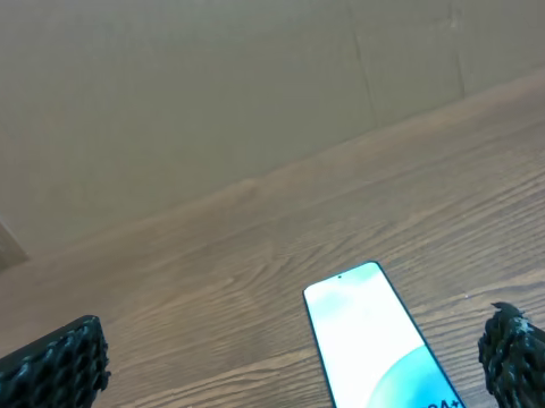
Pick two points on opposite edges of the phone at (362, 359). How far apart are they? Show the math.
Physical size ≈ 7.5 cm
Edges: (327, 381), (417, 327)
Size in the image = √((417 - 327)² + (381 - 327)²) = 105 px
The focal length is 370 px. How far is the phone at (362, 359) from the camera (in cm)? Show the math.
Distance = focal length × physical size / size in the image = 370 × 7.5 / 105 = 26.4 cm
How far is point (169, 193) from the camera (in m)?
0.639
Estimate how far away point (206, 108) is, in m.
0.580
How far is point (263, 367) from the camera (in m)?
0.296
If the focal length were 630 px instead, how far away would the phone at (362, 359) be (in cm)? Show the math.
Distance = focal length × physical size / size in the image = 630 × 7.5 / 105 = 45.0 cm
